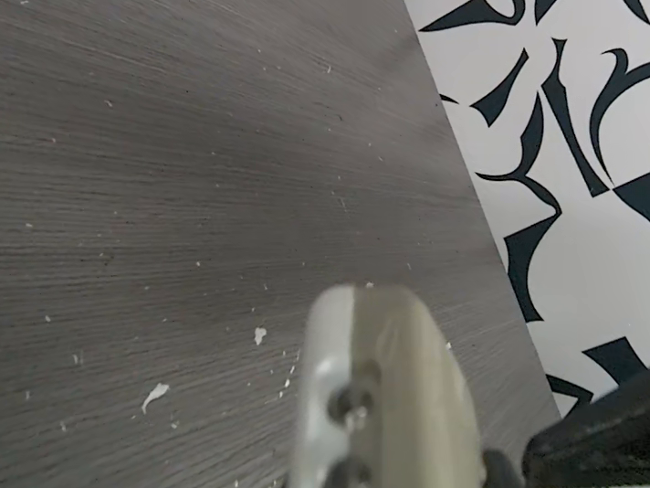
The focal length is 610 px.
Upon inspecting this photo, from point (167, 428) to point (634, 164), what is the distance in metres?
0.687

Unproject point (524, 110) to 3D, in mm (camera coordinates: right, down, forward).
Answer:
(284, -177, 823)

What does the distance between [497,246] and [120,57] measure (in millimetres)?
636

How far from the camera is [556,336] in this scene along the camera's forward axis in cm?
80.3

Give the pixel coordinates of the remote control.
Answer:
(378,472)

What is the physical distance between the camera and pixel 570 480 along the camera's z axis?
150 mm

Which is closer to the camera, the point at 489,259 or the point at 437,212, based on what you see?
the point at 437,212

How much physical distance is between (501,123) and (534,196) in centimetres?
10.7

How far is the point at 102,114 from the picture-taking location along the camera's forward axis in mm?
294

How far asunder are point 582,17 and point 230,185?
0.644 meters

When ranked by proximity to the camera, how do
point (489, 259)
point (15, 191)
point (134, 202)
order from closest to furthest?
1. point (15, 191)
2. point (134, 202)
3. point (489, 259)

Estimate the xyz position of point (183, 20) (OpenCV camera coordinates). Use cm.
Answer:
(-8.5, -13.0, 37.3)

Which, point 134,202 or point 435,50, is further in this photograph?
point 435,50

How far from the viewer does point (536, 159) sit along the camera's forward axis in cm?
81.5

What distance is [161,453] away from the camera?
264mm

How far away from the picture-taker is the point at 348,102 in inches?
21.56

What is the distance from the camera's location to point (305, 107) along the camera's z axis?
1.547 ft

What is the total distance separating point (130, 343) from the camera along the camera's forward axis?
0.268 m
